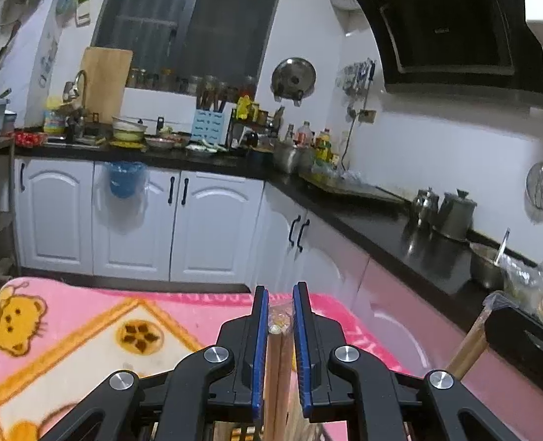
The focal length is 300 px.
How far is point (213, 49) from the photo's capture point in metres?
1.764

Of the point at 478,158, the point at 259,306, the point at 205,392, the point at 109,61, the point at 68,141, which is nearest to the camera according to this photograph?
the point at 205,392

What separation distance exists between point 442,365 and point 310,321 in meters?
0.591

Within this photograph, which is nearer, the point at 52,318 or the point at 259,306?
the point at 259,306

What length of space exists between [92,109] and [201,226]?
99.3cm

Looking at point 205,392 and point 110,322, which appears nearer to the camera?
point 205,392

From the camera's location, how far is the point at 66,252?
126.0 cm

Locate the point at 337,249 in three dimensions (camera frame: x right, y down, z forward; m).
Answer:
(0.199, 0.088, 0.905)

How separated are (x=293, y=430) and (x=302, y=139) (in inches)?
61.57

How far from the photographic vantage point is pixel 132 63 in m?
1.638

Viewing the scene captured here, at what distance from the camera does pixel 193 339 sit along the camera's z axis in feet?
1.680

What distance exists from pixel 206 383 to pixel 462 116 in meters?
1.371

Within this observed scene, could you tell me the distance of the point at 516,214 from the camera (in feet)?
2.690

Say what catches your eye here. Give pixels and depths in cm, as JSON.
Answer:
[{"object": "wooden stick", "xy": [466, 348], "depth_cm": 11.2}, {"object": "pink bear blanket", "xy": [78, 345], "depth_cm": 40.8}]

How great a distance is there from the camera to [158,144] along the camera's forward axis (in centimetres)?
146.1

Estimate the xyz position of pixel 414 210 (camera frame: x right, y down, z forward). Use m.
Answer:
(0.539, -0.040, 1.058)

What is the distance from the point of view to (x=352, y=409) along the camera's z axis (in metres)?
0.063

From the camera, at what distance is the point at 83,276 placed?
133.4 cm
